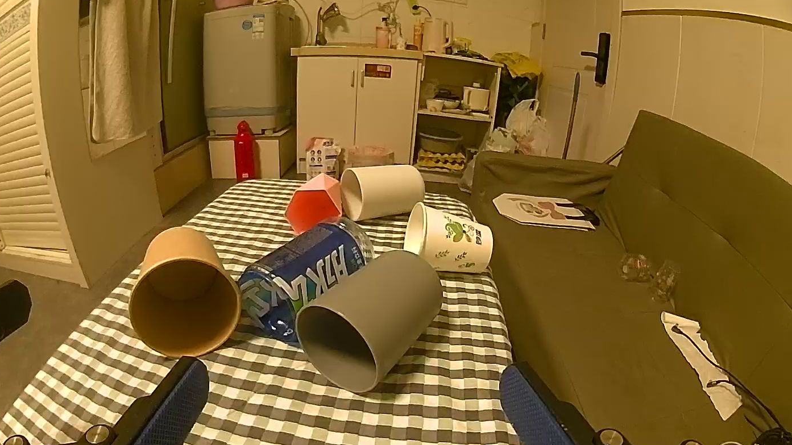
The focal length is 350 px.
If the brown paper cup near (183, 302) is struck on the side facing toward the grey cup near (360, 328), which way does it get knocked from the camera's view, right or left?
Left.
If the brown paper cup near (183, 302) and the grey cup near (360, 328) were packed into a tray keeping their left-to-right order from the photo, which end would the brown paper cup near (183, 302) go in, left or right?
Left.
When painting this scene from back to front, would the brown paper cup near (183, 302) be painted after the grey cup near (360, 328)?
No.
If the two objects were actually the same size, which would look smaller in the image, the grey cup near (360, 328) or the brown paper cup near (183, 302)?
The brown paper cup.
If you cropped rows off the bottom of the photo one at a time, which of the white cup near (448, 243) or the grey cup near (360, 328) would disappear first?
The grey cup.
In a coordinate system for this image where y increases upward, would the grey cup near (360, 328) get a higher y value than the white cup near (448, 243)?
No.
